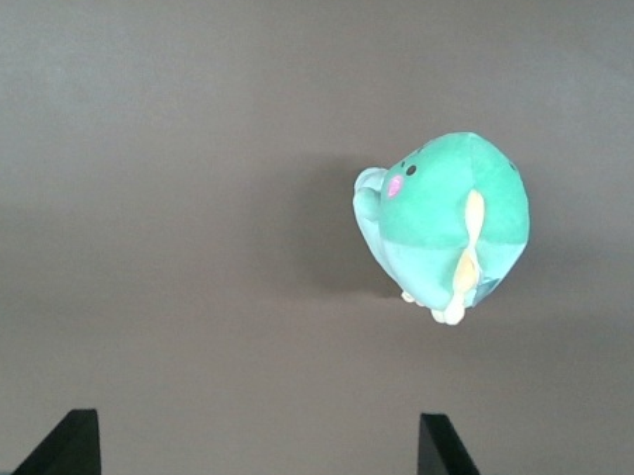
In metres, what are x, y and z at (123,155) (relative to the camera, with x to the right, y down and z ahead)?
(-0.189, -0.080, 0.522)

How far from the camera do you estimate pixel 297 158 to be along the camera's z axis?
523 millimetres

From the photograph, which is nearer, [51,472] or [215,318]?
[51,472]

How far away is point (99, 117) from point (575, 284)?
19.48 inches

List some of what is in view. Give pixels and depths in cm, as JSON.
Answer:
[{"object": "plush dinosaur", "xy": [449, 219], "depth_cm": 35.3}]

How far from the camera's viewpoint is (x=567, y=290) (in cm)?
54.6

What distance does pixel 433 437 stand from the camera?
0.13 meters

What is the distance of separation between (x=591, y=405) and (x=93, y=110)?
0.58 metres

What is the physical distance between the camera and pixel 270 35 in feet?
1.65

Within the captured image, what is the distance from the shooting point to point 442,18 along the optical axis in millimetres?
500

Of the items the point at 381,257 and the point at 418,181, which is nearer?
the point at 418,181

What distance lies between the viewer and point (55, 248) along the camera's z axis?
1.768 feet

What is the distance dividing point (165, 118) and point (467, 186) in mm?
304

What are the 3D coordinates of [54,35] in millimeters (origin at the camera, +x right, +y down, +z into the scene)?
(-249, -191, 502)

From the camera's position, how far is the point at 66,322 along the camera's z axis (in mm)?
553

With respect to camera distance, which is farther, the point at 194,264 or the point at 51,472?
the point at 194,264

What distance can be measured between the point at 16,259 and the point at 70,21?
0.24 metres

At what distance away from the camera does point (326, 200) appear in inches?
20.86
